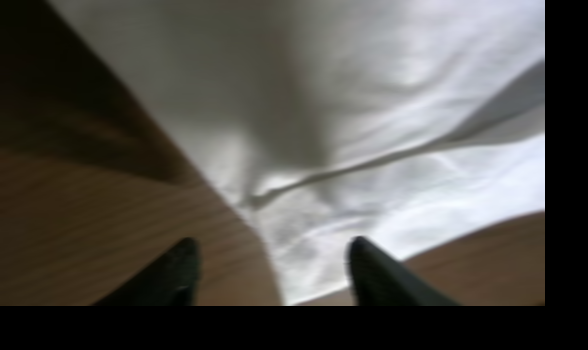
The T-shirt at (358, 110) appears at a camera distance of 108 mm.
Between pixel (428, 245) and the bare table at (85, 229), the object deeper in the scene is pixel (428, 245).
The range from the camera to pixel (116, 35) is 80 mm.
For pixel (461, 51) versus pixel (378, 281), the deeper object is pixel (461, 51).
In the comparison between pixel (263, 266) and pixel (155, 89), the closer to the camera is pixel (155, 89).
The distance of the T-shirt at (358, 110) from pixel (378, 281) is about 62 mm.
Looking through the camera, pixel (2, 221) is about 104 mm away.
